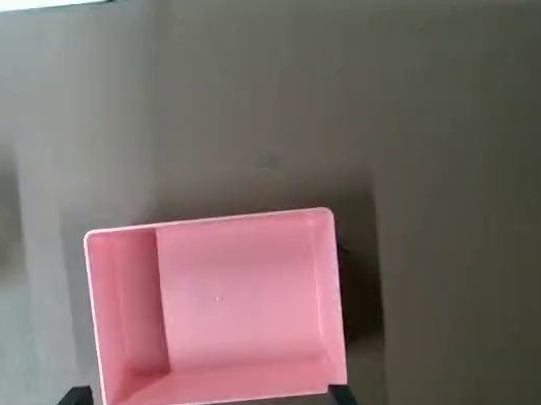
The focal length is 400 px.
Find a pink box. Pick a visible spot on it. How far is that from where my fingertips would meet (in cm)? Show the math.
Where the fingertips would meet: pixel (213, 389), depth ≈ 15.6 cm
Pink box: pixel (217, 309), depth ≈ 60.6 cm
Forward = object depth - fingertip depth = 60.6 - 15.6 = 45.0 cm
Right of the fingertips ≈ -1.9 cm
Down from the fingertips ≈ 3.7 cm
Straight-line distance = √(forward² + right² + down²) = √(45.0² + (-1.9)² + 3.7²) = 45.2 cm
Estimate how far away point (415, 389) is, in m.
0.609
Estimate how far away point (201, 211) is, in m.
0.601
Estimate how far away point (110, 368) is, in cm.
54.1
